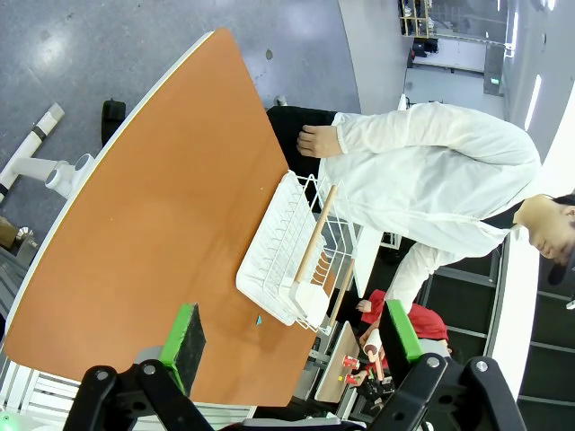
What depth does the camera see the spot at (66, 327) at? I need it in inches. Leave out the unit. 12.7
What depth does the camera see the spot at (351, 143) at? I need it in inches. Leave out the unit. 31.4
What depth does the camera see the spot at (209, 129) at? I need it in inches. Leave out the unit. 20.1
